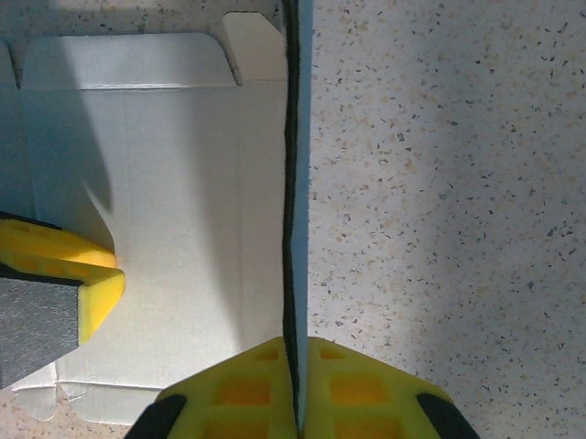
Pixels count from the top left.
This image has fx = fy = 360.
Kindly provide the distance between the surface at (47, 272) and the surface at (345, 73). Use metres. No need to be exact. about 0.18 m
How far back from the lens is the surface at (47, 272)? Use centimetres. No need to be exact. about 16 cm
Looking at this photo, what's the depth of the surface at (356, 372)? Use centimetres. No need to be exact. about 7 cm
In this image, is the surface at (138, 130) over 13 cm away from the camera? yes
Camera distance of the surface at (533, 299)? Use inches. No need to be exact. about 8 in
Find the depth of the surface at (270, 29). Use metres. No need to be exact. about 0.19 m
